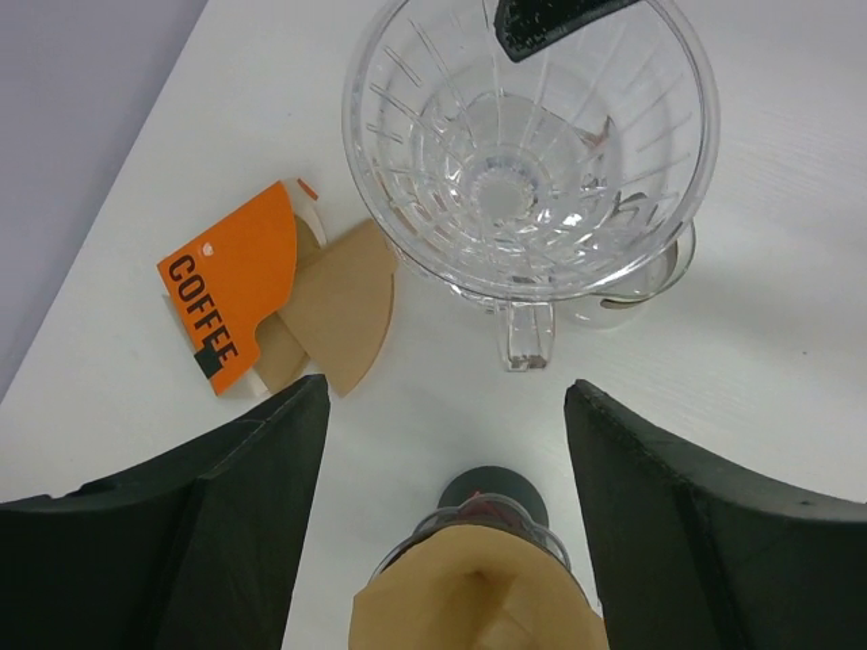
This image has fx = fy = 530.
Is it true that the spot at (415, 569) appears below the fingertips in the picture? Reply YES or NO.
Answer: YES.
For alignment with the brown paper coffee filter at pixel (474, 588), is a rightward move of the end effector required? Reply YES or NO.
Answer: YES.
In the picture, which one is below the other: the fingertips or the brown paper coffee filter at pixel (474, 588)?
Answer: The brown paper coffee filter at pixel (474, 588).
